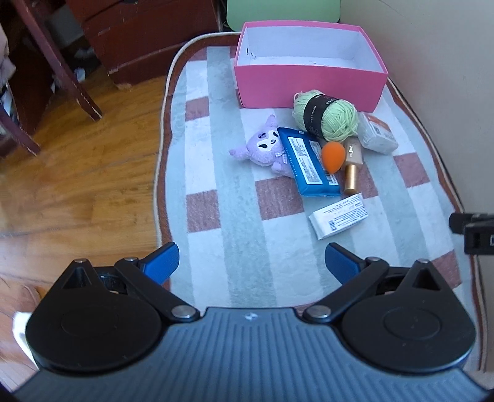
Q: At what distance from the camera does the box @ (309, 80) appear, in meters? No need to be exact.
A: 0.35 m
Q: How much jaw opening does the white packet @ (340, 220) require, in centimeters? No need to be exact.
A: 4 cm
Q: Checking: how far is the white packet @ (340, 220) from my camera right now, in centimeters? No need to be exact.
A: 30 cm
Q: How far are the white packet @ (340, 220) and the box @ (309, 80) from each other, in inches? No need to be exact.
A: 9 in
